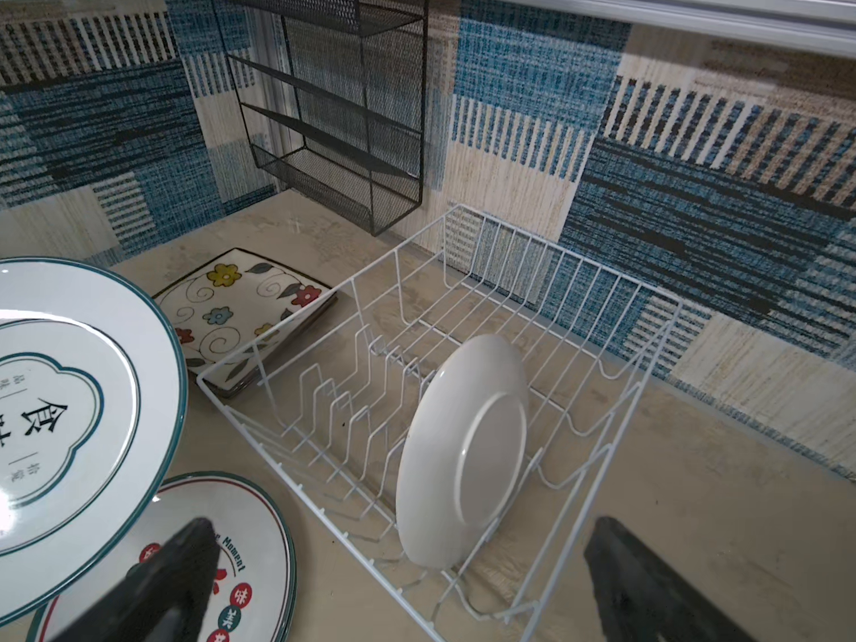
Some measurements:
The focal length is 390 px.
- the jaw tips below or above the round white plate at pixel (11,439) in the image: below
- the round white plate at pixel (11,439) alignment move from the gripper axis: 235 mm left, 75 mm down
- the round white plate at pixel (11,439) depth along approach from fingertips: 119 mm
